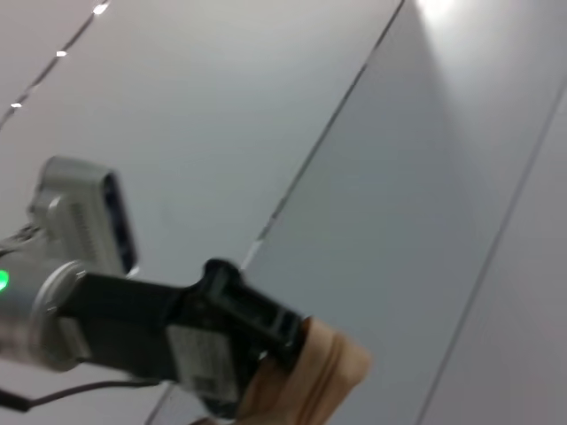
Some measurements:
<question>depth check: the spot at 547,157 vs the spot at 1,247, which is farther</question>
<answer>That would be the spot at 547,157.</answer>
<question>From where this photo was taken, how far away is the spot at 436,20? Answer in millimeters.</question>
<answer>I'd say 995 mm.</answer>
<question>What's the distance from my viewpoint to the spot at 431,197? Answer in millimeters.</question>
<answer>Estimated at 745 mm.</answer>
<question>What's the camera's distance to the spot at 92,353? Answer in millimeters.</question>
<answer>Its depth is about 299 mm.</answer>
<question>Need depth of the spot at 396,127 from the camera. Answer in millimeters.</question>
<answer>It's 880 mm away.</answer>
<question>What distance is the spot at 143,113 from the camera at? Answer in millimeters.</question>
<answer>The depth is 767 mm.</answer>
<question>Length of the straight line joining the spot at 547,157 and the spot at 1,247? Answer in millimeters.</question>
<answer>I'd say 600 mm.</answer>
